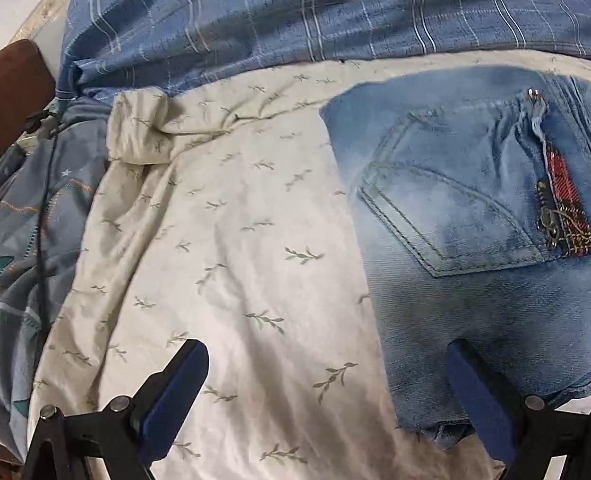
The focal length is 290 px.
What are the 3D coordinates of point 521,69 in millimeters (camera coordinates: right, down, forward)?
(160, -132, 137)

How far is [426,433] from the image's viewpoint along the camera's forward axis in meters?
0.099

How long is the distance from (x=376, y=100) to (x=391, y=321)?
0.137 m

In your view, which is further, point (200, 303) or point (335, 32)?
point (335, 32)

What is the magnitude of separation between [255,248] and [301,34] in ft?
1.055

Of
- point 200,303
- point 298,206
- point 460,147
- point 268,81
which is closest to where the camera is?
point 460,147

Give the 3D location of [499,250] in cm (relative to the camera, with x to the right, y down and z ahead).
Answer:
(8.0, 0.3, 9.5)

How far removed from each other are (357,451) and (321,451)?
0.057 ft

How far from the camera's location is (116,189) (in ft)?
0.920

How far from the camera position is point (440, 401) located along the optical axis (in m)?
0.088

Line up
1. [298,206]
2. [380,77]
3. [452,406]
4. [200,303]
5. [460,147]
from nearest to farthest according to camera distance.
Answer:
[452,406]
[460,147]
[200,303]
[298,206]
[380,77]

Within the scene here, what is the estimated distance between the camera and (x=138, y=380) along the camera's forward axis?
0.554 ft

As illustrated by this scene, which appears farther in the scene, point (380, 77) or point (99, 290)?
point (380, 77)

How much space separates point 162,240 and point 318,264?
0.156m

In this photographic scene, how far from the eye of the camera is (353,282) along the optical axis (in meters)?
0.160

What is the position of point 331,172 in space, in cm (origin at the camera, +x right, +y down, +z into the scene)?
(2.8, -5.3, 22.1)

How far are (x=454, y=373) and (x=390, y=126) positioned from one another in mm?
133

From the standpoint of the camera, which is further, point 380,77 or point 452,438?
point 380,77

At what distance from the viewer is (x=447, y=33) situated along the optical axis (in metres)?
0.292

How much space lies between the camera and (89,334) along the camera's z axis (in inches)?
7.43

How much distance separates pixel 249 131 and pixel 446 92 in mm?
227

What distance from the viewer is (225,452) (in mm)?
124

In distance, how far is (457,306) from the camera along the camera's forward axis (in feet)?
0.317
